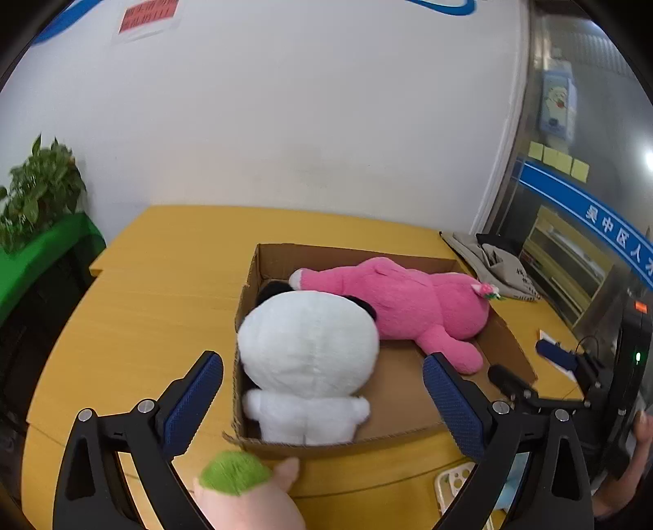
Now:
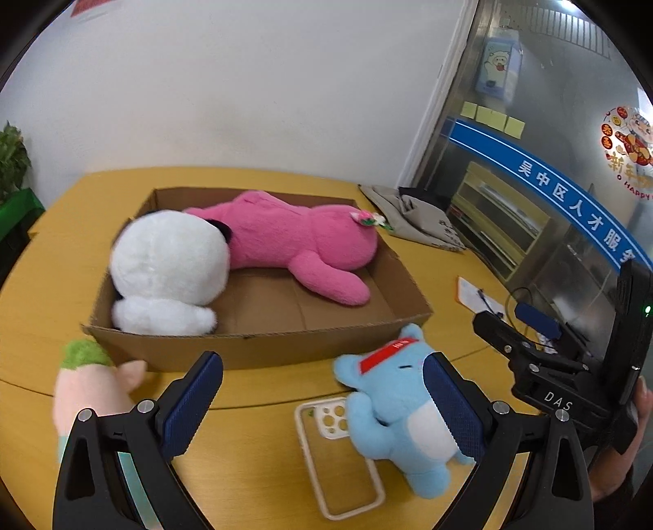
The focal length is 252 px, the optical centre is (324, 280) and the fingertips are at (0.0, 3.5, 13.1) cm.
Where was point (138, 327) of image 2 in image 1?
[292, 427]
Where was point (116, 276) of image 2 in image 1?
[256, 369]
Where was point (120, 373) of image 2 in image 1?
[277, 476]
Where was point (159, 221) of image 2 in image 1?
[316, 311]
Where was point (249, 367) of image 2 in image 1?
[394, 445]
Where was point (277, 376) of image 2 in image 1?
[417, 451]
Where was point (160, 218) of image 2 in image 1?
[313, 304]
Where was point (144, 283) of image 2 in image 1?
[305, 385]
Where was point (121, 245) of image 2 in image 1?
[267, 337]
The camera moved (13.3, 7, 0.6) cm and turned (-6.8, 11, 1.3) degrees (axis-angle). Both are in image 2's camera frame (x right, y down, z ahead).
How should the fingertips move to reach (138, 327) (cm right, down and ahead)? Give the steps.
Match in image 1: (292, 427)
Lens distortion: too large to triangulate
Depth ~ 21.7 cm
Right of the camera ~ -20.4 cm
Down from the camera ~ 5.2 cm
From the fingertips = (right, down, depth) - fingertips = (-20.4, 5.2, 21.7) - (0.0, 3.5, 13.1) = (-20.4, 1.7, 8.6) cm
Between the fingers? no
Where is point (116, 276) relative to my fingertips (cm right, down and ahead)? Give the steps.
Match in image 1: (256, 369)
Lens distortion: too large to triangulate
Depth ~ 21.6 cm
Right of the camera ~ -24.0 cm
Down from the camera ~ -0.5 cm
From the fingertips = (right, down, depth) - fingertips = (-24.0, -0.5, 21.6) - (0.0, 3.5, 13.1) = (-24.0, -4.0, 8.5) cm
Between the fingers? no
